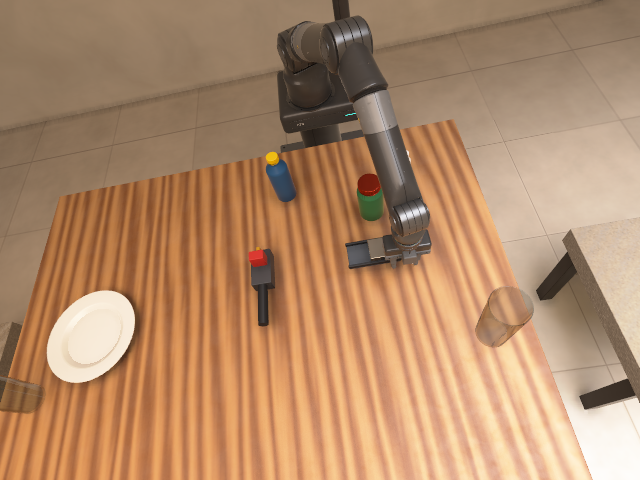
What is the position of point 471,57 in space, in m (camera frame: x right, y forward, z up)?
(0.965, 2.515, 1.162)

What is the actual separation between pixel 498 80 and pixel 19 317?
9.958 feet

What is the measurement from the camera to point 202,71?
2717mm

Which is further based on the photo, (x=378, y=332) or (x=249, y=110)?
(x=249, y=110)

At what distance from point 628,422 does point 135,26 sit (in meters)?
3.148

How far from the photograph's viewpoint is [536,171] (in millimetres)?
2030

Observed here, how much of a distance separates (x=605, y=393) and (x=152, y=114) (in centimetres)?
293.1

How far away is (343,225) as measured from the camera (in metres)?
1.161

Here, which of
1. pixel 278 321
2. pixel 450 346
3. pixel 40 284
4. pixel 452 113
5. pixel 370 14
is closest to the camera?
pixel 450 346

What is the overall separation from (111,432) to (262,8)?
235.9 centimetres

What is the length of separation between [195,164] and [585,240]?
207.3 cm

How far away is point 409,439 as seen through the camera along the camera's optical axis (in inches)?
34.07

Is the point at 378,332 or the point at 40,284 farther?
the point at 40,284

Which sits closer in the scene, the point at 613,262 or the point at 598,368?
the point at 613,262

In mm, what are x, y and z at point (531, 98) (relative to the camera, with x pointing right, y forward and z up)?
(1215, 2270, 813)

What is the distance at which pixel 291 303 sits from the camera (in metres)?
1.068

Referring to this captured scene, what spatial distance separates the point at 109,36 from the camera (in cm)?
244.6

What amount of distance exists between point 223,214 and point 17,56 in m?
2.297

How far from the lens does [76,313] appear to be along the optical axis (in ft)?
3.764

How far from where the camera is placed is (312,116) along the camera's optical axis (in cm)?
136.3

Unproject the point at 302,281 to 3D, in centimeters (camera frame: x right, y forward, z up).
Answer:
(-4.8, 109.4, -11.5)

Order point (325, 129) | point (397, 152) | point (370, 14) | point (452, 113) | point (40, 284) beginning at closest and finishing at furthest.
point (397, 152), point (40, 284), point (325, 129), point (452, 113), point (370, 14)

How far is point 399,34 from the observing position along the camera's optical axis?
8.627ft
